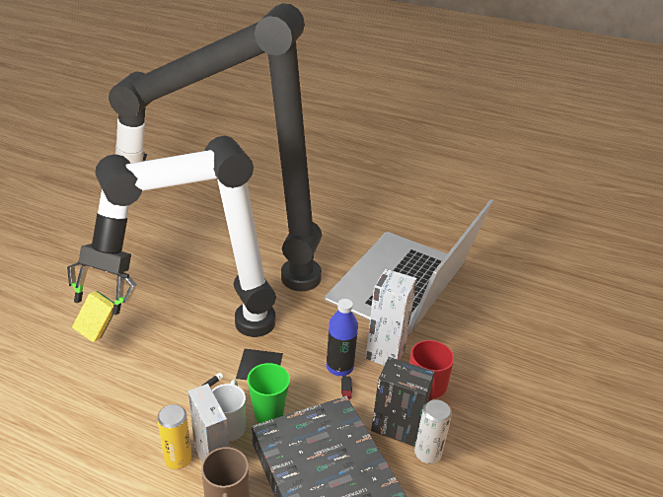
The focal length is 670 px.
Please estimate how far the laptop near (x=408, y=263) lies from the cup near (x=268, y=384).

1.9 ft.

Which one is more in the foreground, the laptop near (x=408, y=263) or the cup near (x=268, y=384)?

The cup.

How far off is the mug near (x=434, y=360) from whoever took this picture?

4.9 ft.

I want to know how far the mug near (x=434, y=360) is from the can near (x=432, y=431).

0.9 ft.

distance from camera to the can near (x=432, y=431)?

4.1 ft.

